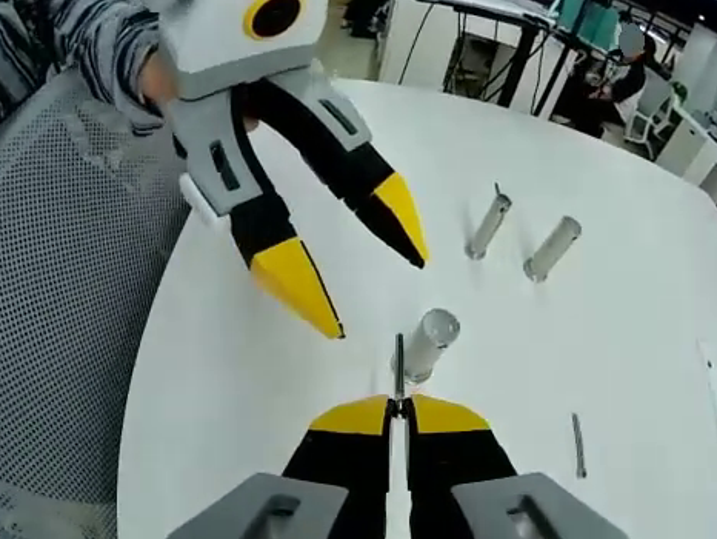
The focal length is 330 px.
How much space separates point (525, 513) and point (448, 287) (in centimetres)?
20.9

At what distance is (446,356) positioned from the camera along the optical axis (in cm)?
21.2

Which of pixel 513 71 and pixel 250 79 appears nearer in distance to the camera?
pixel 250 79

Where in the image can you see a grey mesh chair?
(39, 310)

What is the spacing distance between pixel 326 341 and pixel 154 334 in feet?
0.410

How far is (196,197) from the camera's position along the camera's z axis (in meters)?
0.121

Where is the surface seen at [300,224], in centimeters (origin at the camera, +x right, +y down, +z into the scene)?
(-4.8, -3.7, 26.6)

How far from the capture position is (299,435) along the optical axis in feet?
0.570

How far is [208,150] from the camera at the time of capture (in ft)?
0.406

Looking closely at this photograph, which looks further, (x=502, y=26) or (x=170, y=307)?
(x=502, y=26)

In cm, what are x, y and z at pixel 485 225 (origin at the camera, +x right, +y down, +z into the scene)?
(10.0, -3.4, 24.1)

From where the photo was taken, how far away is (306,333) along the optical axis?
21.3 centimetres

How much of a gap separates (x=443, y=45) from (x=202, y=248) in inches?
75.83

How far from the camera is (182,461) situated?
0.151 m

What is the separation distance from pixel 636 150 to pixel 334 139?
3.614 meters

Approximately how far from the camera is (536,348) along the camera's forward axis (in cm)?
22.0

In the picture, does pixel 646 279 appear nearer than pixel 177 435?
No

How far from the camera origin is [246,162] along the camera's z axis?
5.14 inches
